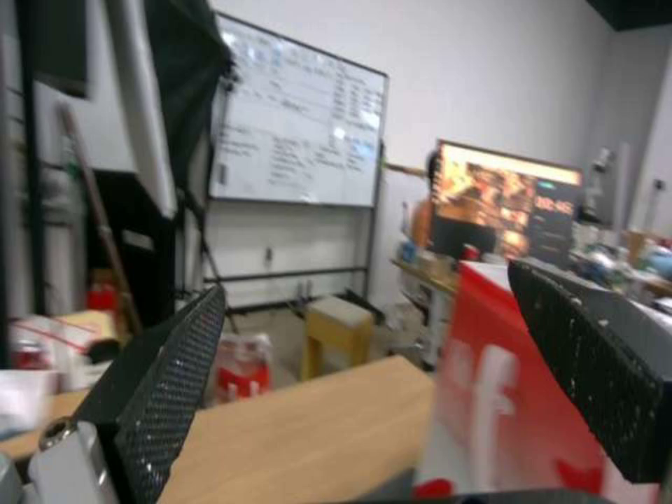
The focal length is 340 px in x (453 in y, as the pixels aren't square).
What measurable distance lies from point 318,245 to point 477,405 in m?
2.78

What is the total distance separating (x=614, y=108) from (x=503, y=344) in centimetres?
628.1

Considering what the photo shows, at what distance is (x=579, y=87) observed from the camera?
4989mm

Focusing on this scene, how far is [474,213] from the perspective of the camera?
4.620ft

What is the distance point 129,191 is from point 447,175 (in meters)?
1.88

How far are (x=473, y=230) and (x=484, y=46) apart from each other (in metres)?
3.04

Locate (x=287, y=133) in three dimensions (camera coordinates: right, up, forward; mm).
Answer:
(-347, 654, 2461)

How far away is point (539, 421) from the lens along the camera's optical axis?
298mm

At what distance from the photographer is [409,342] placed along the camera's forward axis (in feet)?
9.51

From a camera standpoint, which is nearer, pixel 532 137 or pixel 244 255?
pixel 244 255

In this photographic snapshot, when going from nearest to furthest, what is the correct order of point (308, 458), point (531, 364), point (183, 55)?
1. point (531, 364)
2. point (308, 458)
3. point (183, 55)

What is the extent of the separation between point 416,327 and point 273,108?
188.5 cm

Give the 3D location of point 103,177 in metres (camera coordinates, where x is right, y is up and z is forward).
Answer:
(-1.447, 0.357, 2.101)

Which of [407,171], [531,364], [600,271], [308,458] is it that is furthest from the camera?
[407,171]

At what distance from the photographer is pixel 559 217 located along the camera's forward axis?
4.574 feet

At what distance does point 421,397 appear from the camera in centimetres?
73.9

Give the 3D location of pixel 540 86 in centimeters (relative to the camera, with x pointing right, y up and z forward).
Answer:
(269.0, 165.0, 443.3)

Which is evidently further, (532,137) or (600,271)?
(532,137)

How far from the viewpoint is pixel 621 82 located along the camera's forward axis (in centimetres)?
488.0

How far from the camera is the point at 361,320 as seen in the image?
2.00 meters

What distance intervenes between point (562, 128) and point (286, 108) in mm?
4459

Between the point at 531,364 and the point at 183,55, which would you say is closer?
the point at 531,364

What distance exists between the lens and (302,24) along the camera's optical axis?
8.449 ft
